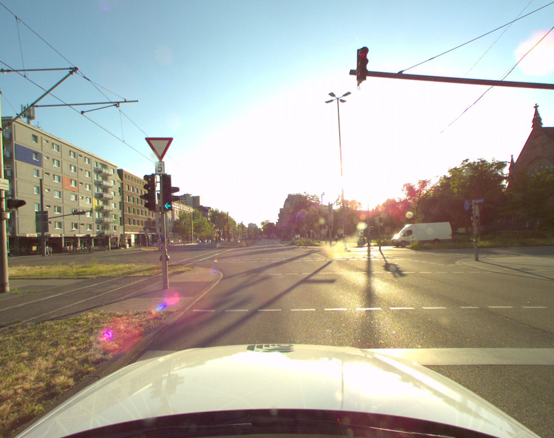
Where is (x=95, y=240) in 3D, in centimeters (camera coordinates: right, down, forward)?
(-4264, 509, 6508)

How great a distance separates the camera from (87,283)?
34.2 ft

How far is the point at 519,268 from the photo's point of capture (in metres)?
12.4

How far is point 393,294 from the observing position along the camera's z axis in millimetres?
7384

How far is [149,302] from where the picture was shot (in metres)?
6.66

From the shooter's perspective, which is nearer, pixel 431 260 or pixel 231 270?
pixel 231 270

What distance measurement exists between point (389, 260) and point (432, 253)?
6.82 m

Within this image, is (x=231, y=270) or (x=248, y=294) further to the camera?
(x=231, y=270)

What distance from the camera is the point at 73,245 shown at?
5776 cm

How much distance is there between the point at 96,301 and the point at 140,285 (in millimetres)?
2237

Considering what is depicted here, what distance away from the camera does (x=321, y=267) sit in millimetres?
13963

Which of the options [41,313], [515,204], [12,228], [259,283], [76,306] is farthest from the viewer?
[515,204]

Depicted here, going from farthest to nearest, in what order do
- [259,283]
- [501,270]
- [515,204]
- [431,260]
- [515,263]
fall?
[515,204] → [431,260] → [515,263] → [501,270] → [259,283]

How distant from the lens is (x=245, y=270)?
42.8 feet

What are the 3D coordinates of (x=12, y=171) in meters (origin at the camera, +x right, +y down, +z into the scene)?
(-40.10, -7.09, 42.08)

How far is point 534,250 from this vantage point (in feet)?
75.1

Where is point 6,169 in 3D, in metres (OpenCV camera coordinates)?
(-42.02, -7.54, 43.05)

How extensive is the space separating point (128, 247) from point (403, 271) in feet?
252

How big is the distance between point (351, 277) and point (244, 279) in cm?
391

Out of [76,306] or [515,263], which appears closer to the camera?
[76,306]

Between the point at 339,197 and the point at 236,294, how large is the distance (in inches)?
1080

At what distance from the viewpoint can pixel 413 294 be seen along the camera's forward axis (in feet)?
24.3

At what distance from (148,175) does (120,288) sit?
387 centimetres
